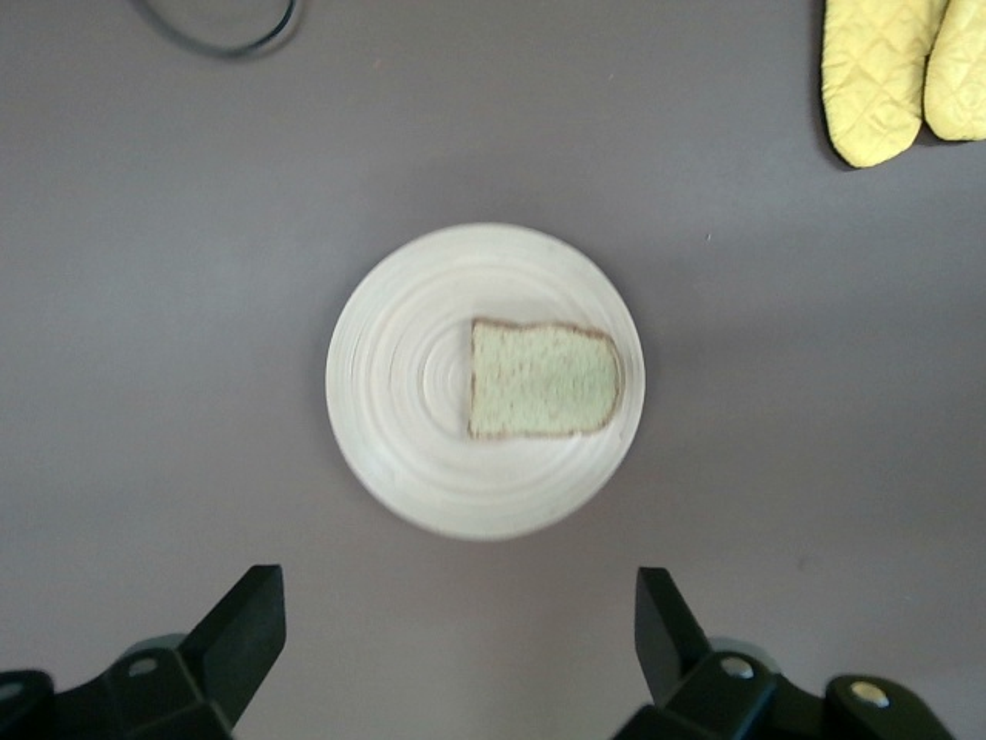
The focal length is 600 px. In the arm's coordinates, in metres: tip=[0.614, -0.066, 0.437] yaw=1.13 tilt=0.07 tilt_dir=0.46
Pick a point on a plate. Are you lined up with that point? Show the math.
Plate: pixel (398, 373)
Going straight down, the gripper lands at: (462, 380)
Error right in the image ≈ -0.062 m
Error up in the image ≈ 0.009 m
Image right, in the arm's axes = (cos(yaw), sin(yaw)) = (cos(1.13), sin(1.13)) = (0.427, 0.904)
Image up, in the arm's axes = (-sin(yaw), cos(yaw)) = (-0.904, 0.427)
Move = error right × image right + error up × image up = -0.062 × (0.427, 0.904) + 0.009 × (-0.904, 0.427) = (-0.035, -0.052) m
New position = tip + move = (0.614, -0.066) + (-0.035, -0.052) = (0.579, -0.118) m
Length of the move = √((-0.035)² + (-0.052)²) = 0.063 m
Lined up (within 0.02 m)? 0.063 ≥ 0.02, so no
